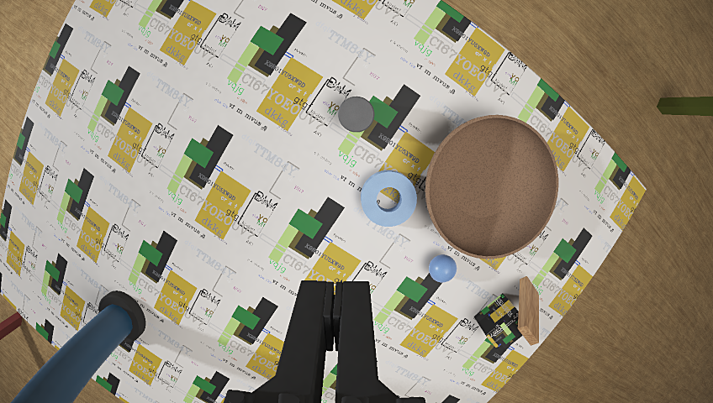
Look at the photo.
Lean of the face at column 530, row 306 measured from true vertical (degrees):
29
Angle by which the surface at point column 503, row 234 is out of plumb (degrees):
47
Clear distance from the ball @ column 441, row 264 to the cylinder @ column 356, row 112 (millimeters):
192
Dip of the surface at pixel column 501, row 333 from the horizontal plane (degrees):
0
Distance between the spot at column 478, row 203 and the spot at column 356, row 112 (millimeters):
205
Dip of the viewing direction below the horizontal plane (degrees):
79
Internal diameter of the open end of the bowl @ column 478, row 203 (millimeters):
172
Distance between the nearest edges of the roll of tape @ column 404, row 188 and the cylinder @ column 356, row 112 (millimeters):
57
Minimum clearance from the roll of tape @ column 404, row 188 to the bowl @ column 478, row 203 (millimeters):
17
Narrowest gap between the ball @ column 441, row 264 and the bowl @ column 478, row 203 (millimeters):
25
